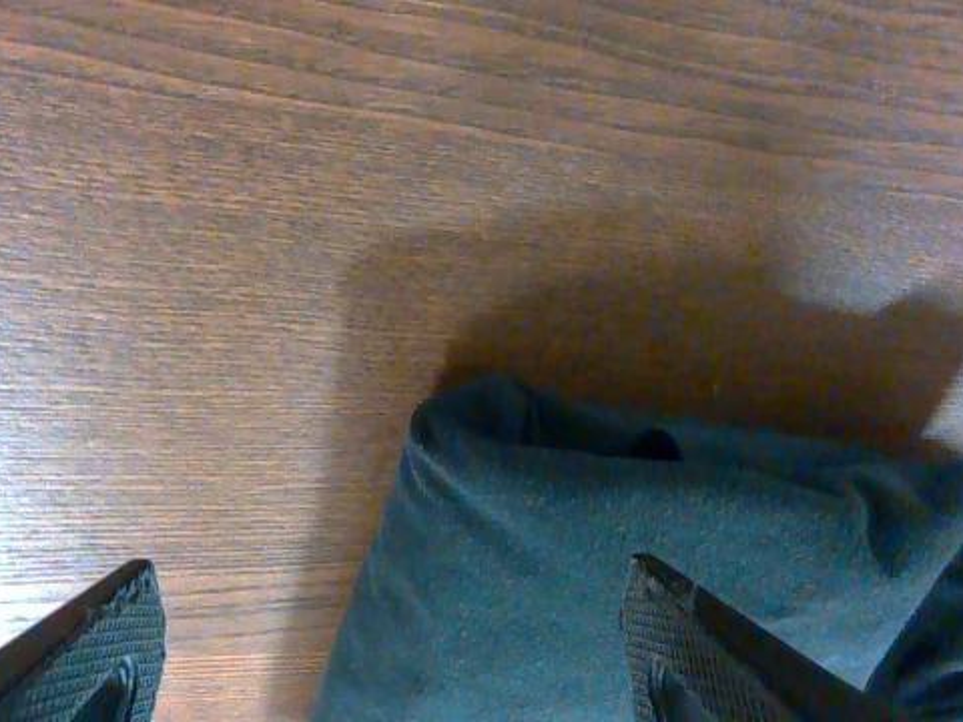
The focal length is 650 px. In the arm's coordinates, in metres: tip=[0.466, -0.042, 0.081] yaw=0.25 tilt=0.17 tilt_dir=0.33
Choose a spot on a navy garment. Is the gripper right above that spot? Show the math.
Navy garment: pixel (865, 550)
Where the gripper would land: (336, 341)
Error right in the picture ~ 0.138 m
Error up in the picture ~ -0.050 m
Picture right, in the arm's axes = (cos(yaw), sin(yaw)) = (cos(0.25), sin(0.25)) = (0.969, 0.247)
Picture up, in the arm's axes = (-sin(yaw), cos(yaw)) = (-0.247, 0.969)
Move = error right * picture right + error up * picture up = 0.138 * (0.969, 0.247) + (-0.050) * (-0.247, 0.969) = (0.146, -0.014) m
New position = tip + move = (0.466, -0.042) + (0.146, -0.014) = (0.612, -0.056) m
Distance to move = sqrt(0.146**2 + (-0.014)**2) = 0.147 m
Lined up (within 0.02 m)? 0.147 >= 0.02, so no
